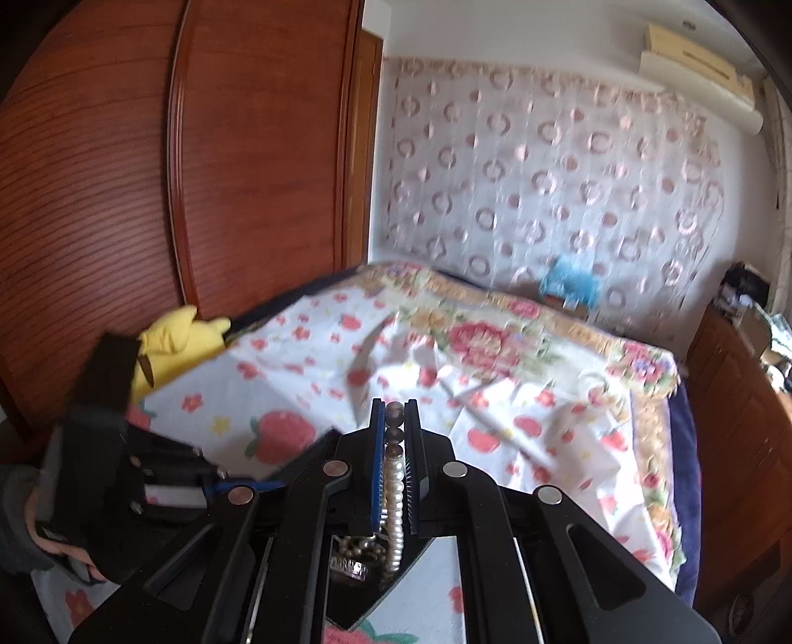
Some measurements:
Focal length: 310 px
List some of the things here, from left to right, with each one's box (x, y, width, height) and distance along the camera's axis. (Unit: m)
1. yellow plush toy: [132, 306, 99, 96]; 0.523 m
2. wooden cabinet: [167, 0, 195, 319]; 0.763 m
3. silver bracelet: [330, 554, 40, 31]; 0.154 m
4. patterned curtain: [375, 58, 349, 286]; 1.653 m

